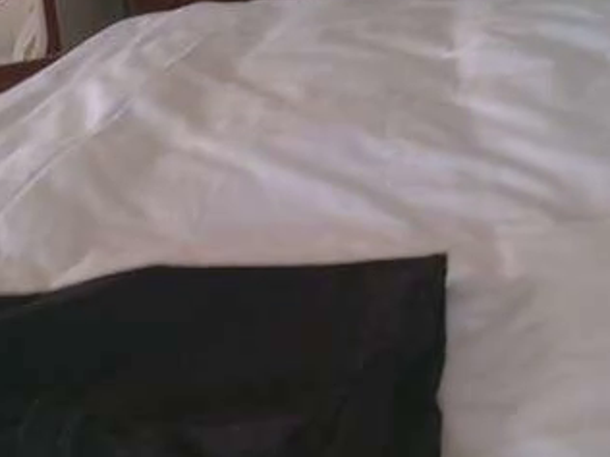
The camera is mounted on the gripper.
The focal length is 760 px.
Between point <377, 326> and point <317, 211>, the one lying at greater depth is point <317, 211>.
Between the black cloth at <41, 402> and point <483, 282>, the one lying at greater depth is point <483, 282>.
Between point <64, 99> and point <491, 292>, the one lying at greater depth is point <64, 99>.
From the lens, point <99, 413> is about 34 cm away.
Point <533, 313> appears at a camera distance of 38 cm.
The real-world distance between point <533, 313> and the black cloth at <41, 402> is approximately 25 cm.
